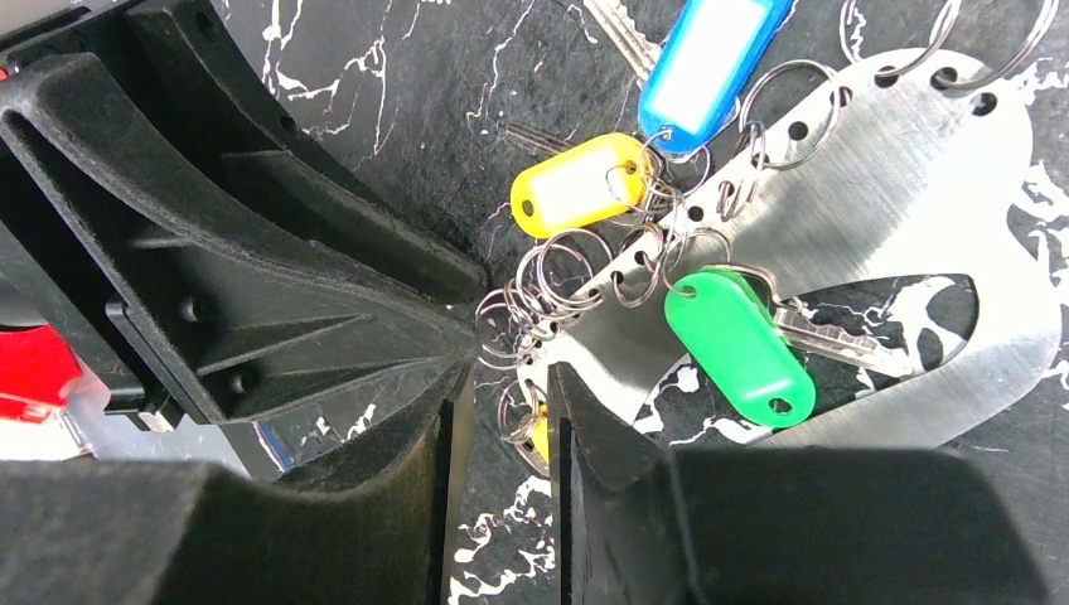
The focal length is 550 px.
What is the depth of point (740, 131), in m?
0.134
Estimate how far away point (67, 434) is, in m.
0.713
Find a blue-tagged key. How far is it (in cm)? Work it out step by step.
Pixel: (725, 28)
Endpoints: (668, 41), (742, 85)
Size in the image = √((742 − 668)² + (85 − 41)²) = 86 px
Physical size ≈ 2.1 cm
Depth = focal length × physical size / size in the image = 550 × 2.1 / 86 = 13.4 cm
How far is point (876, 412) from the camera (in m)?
0.130
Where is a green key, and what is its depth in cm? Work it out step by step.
Pixel: (717, 318)
Endpoints: (687, 276), (797, 422)
Size in the image = √((797 − 687)² + (422 − 276)²) = 183 px
Physical size ≈ 4.7 cm
Depth = focal length × physical size / size in the image = 550 × 4.7 / 183 = 14.1 cm
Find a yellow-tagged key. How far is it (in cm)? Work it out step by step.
Pixel: (584, 185)
Endpoints: (565, 152), (595, 220)
Size in the image = √((595 − 565)² + (220 − 152)²) = 74 px
Physical size ≈ 2.2 cm
Depth = focal length × physical size / size in the image = 550 × 2.2 / 74 = 16.4 cm
